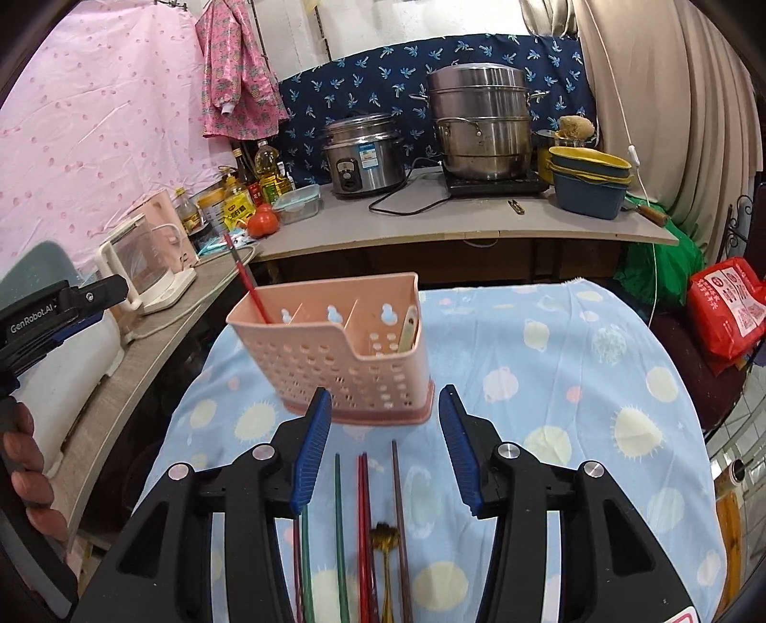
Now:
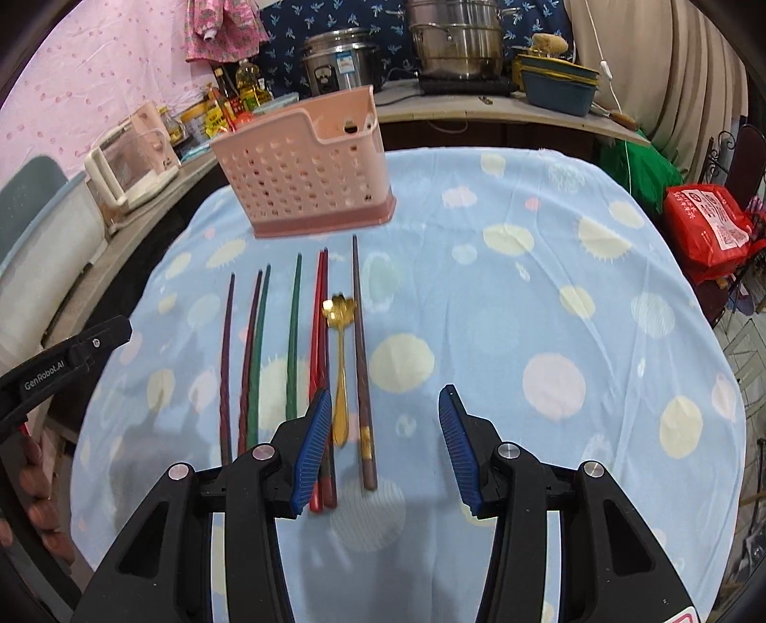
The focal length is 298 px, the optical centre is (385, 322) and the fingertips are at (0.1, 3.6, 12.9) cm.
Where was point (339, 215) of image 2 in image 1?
[378, 414]
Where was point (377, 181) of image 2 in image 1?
[418, 387]
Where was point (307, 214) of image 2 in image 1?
[342, 409]
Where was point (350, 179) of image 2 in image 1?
[390, 388]
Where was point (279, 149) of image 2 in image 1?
[310, 354]
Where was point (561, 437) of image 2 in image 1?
out of view
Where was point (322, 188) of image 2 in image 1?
[360, 391]
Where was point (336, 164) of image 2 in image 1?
[375, 376]
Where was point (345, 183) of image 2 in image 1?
[385, 391]
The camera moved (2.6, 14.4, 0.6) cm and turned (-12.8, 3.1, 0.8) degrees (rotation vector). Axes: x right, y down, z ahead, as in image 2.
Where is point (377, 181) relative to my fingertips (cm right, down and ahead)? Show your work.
In image 1: (418, 387)
Lens distortion: too large to triangulate
Estimated depth: about 28.3 cm
Right of the camera: about -0.8 cm
Down from the camera: about -14.5 cm
Offset = (right, down, depth) - fingertips = (-0.8, -14.5, 28.3) - (0.1, 3.6, 12.9) = (-0.9, -18.1, 15.4) cm
Would closing now pinch that exact spot? no
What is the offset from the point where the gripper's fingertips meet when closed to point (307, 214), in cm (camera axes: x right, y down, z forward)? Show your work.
In image 1: (342, 409)
Lens distortion: too large to triangulate
Estimated depth: about 31.3 cm
Right of the camera: about -8.8 cm
Down from the camera: about -12.1 cm
Offset = (right, down, depth) - fingertips = (-8.8, -12.1, 31.3) - (0.1, 3.6, 12.9) = (-8.9, -15.7, 18.4) cm
Would closing now pinch that exact spot? no
